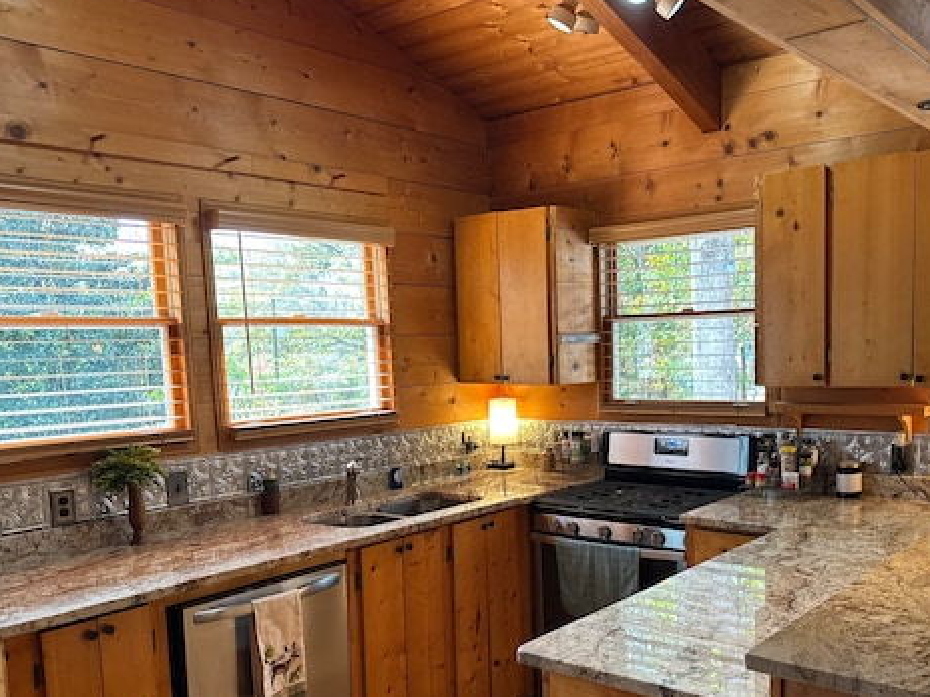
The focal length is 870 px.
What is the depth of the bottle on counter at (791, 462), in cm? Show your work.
Endpoints: (788, 434), (792, 490)
Physical size ≈ 23.8 cm
Size in the image = √((792 - 788)² + (490 - 434)²) = 56 px
Depth = focal length · physical size / size in the image = 870 · 23.8 / 56 = 369.8 cm
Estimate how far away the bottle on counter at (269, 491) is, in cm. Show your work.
Endpoints: (270, 467), (270, 515)
Physical size ≈ 19.6 cm
Size in the image = 515 - 467 = 48 px
Depth = focal length · physical size / size in the image = 870 · 19.6 / 48 = 355.2 cm
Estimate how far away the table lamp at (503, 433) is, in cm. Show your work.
Endpoints: (503, 396), (504, 470)
Physical size ≈ 37.5 cm
Size in the image = √((504 - 503)² + (470 - 396)²) = 74 px
Depth = focal length · physical size / size in the image = 870 · 37.5 / 74 = 440.9 cm
